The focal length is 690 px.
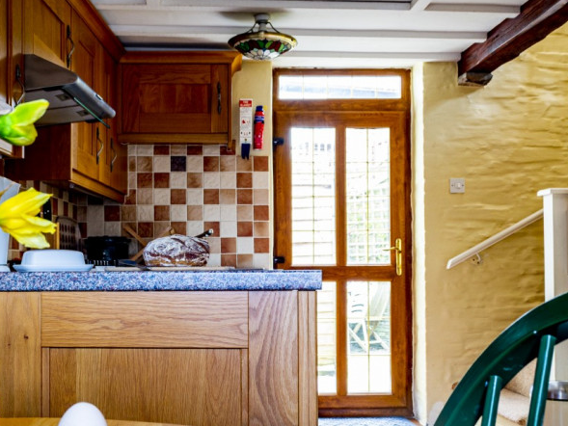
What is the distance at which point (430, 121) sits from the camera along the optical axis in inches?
188

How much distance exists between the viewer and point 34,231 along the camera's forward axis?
592 millimetres

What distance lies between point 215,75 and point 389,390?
8.11 feet

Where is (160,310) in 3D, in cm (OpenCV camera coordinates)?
(-31, 24, 169)

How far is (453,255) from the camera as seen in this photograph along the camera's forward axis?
4.73m

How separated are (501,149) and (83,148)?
2.85 m

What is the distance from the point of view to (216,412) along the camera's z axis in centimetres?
168

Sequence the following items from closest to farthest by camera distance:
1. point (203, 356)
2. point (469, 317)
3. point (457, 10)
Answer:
point (203, 356), point (457, 10), point (469, 317)

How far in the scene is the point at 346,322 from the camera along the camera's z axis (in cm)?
487

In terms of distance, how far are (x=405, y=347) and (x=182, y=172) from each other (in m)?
1.99

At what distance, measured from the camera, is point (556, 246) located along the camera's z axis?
12.8 feet

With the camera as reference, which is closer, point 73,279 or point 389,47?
point 73,279

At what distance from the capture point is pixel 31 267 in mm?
2132

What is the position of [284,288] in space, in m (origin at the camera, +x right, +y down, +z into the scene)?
(0.00, 0.19, 1.70)

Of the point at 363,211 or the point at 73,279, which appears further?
the point at 363,211

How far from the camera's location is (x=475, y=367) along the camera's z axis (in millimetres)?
863

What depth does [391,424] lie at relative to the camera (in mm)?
4580

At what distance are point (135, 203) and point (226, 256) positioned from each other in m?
0.70

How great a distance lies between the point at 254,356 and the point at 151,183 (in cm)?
302

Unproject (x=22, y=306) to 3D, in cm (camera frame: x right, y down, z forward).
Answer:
(-67, 24, 171)

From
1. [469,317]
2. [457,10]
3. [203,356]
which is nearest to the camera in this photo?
[203,356]

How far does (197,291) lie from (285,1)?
7.93ft

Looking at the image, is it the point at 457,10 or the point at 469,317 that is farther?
the point at 469,317
